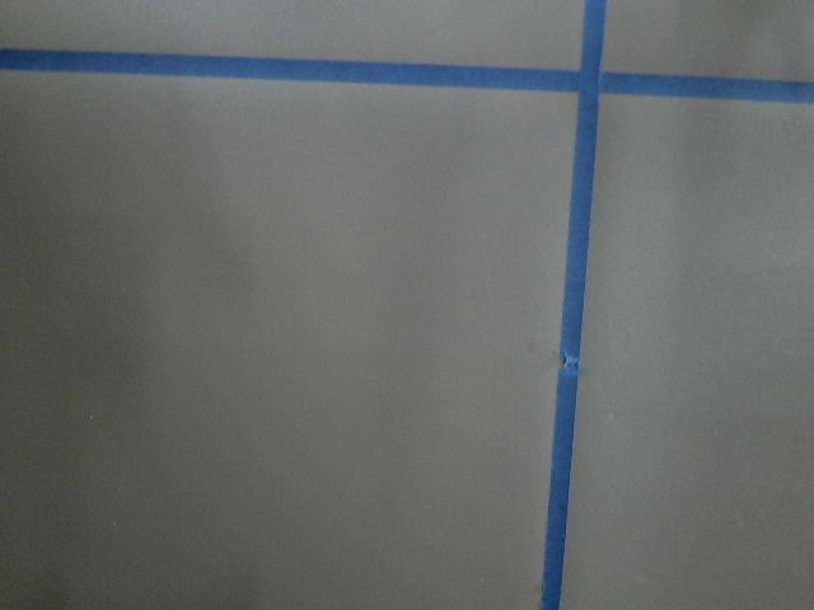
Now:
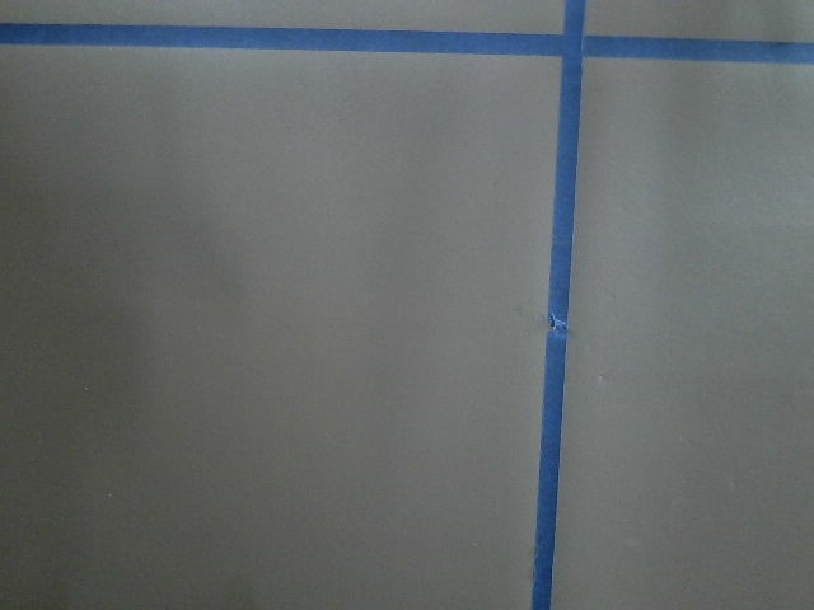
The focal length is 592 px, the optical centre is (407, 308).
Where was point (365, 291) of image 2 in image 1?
[376, 326]
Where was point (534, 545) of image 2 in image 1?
[542, 582]
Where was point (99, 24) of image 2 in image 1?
[109, 52]
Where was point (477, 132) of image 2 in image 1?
[491, 168]
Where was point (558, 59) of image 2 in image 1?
[575, 95]
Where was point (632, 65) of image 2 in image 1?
[650, 102]
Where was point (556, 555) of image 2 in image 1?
[563, 592]
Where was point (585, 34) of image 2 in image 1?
[602, 71]
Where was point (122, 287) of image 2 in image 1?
[130, 318]
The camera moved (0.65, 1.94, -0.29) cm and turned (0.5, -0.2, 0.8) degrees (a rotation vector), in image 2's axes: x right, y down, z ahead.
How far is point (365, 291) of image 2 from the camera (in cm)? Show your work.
Match in image 1: (376, 326)
Lens distortion: small
Without the rotation = (376, 326) rotated by (-0.5, 0.2, -0.8) degrees = (378, 332)
Shift in y = 332 - 291 = 41 px
Pixels from centre = 332 - 308 = 24 px
Depth = (focal length × move down - pixels from centre × move ahead) / shift = (592 × 1.94 - 24 × (-0.29)) / 41 = (1148.48 - (-6.96)) / 41 = 1155.44 / 41 = 28.2 cm
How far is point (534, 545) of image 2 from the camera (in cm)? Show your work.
Match in image 1: (542, 582)
Lens distortion: small
Without the rotation = (542, 582) rotated by (-0.5, 0.2, -0.8) degrees = (549, 587)
Shift in y = 587 - 545 = 42 px
Pixels from centre = 587 - 308 = 279 px
Depth = (focal length × move down - pixels from centre × move ahead) / shift = (592 × 1.94 - 279 × (-0.29)) / 42 = (1148.48 - (-80.91)) / 42 = 1229.39 / 42 = 29.3 cm
